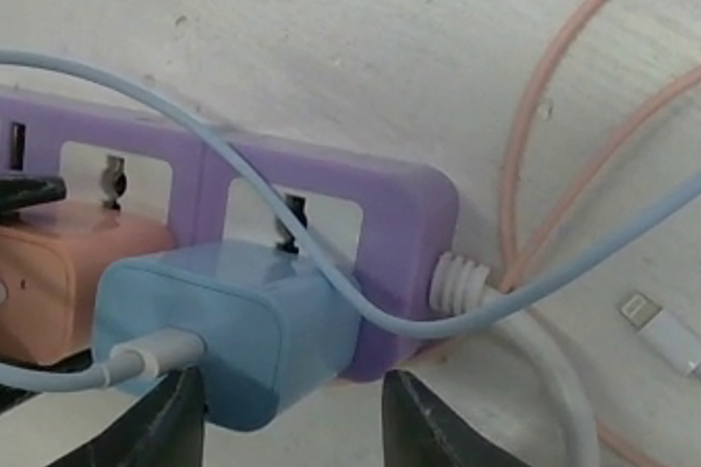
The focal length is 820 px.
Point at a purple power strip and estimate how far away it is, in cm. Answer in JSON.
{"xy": [334, 185], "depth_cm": 18.2}
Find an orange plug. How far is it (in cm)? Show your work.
Position in the image: (23, 299)
Edges: (25, 212), (78, 352)
Span in the image = sqrt((78 - 25)^2 + (352 - 212)^2) = 150 px
Actual span: about 3.2 cm
Depth = focal length * actual span / span in the image = 820 * 3.2 / 150 = 17.5 cm
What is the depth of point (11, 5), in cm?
24.4
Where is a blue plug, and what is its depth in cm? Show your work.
Position in the image: (231, 331)
Edges: (118, 262), (326, 379)
Span in the image = sqrt((326 - 118)^2 + (379 - 262)^2) = 239 px
Actual span: about 4.7 cm
Depth = focal length * actual span / span in the image = 820 * 4.7 / 239 = 16.1 cm
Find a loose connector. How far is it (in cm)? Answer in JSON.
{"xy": [650, 324], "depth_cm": 18.6}
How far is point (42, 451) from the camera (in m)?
0.270
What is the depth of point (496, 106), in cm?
19.4
